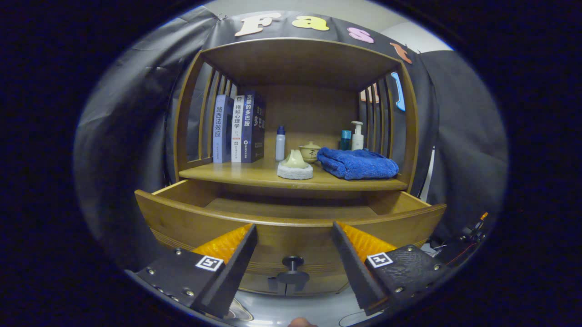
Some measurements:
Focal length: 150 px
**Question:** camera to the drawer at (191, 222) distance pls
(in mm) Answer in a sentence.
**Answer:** Measured from the camera, the drawer at (191, 222) is 140 mm away.

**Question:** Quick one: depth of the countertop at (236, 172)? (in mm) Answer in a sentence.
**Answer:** The countertop at (236, 172) has a depth from the camera of 308 mm.

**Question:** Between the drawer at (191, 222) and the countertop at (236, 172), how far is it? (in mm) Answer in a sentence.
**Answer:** The vector from the countertop at (236, 172) to the drawer at (191, 222) has a length of 181 mm.

